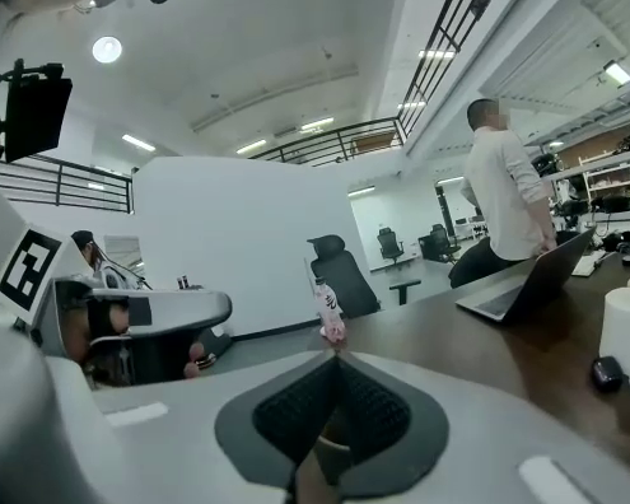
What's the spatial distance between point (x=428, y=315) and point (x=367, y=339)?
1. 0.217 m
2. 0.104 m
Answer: 1.
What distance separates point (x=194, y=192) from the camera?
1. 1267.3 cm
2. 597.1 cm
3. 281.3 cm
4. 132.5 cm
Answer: 3.
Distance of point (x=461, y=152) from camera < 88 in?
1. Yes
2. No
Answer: 2.
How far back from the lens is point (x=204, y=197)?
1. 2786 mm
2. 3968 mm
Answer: 1.
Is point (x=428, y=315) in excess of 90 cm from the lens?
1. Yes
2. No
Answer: 2.
